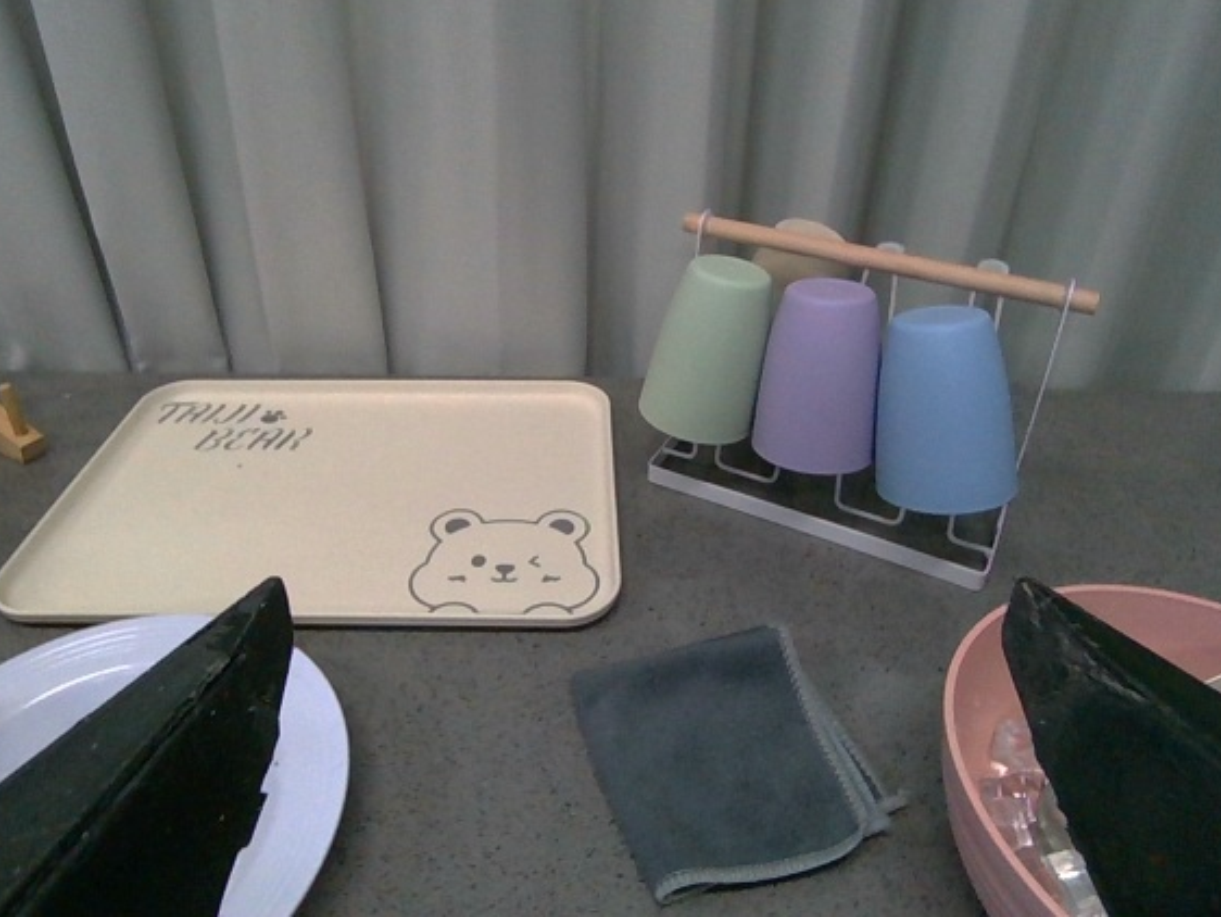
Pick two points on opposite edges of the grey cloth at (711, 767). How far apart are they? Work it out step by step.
Physical span ~ 12.3 cm
Edges: (605, 794), (844, 734)
Span in the image = sqrt((844 - 605)**2 + (794 - 734)**2) = 246 px
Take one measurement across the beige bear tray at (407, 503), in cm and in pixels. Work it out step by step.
Physical span ~ 38.5 cm
Edges: (55, 504), (613, 504)
Span in the image = 613 - 55 = 558 px
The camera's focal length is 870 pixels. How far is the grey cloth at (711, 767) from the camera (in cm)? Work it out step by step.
Distance = focal length * physical span / span in the image = 870 * 12.3 / 246 = 43.5 cm
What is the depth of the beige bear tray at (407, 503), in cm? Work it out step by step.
Distance = focal length * physical span / span in the image = 870 * 38.5 / 558 = 60.0 cm
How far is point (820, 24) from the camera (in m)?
0.630
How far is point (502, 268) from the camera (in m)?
0.704
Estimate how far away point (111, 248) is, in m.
0.702
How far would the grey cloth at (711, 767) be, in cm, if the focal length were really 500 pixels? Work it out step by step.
Distance = focal length * physical span / span in the image = 500 * 12.3 / 246 = 25.0 cm
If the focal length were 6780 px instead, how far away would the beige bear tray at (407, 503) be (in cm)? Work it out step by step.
Distance = focal length * physical span / span in the image = 6780 * 38.5 / 558 = 467.8 cm
